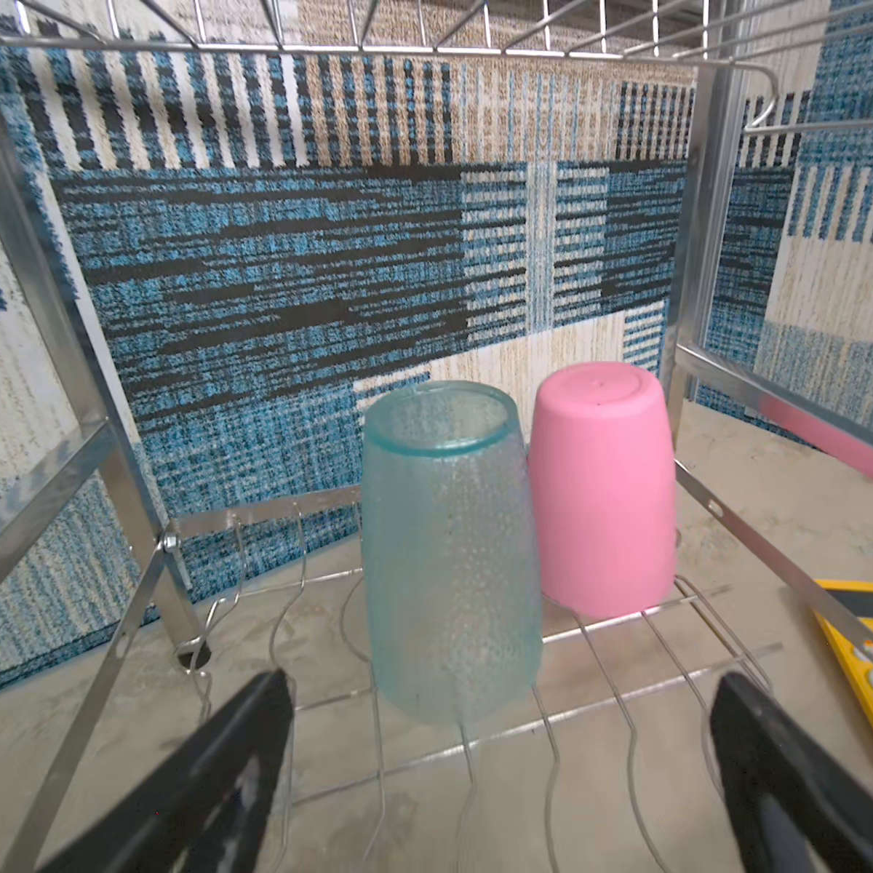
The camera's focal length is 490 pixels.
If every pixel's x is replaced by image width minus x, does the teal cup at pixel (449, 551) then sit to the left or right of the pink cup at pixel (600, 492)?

right

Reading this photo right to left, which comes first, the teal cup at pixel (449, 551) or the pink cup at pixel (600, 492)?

the pink cup

